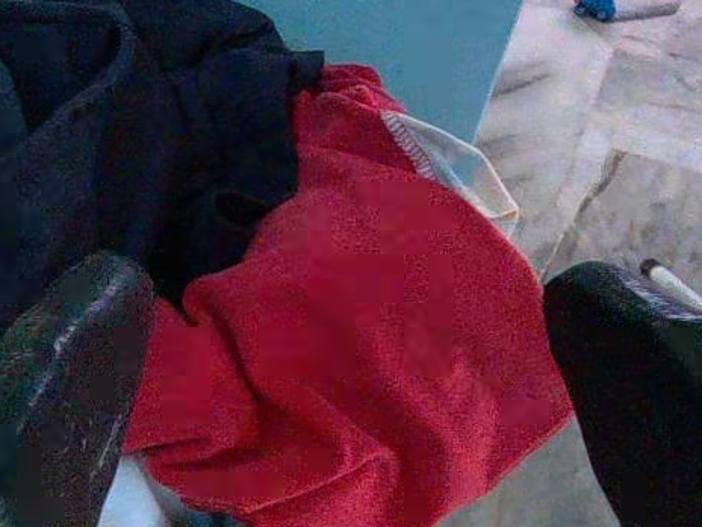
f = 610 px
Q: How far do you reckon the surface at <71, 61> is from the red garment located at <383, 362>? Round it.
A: Approx. 0.15 metres
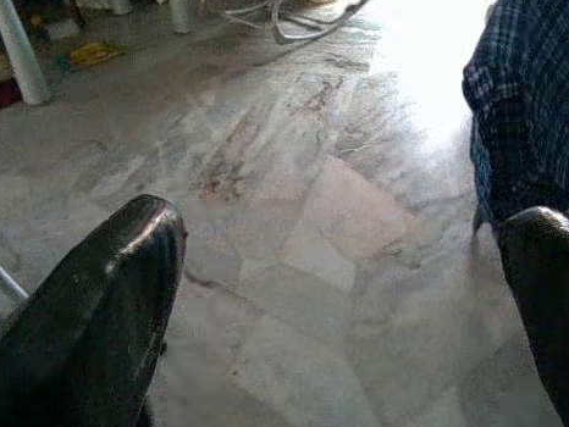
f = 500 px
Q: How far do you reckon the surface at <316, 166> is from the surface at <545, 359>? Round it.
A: Approx. 1.29 metres
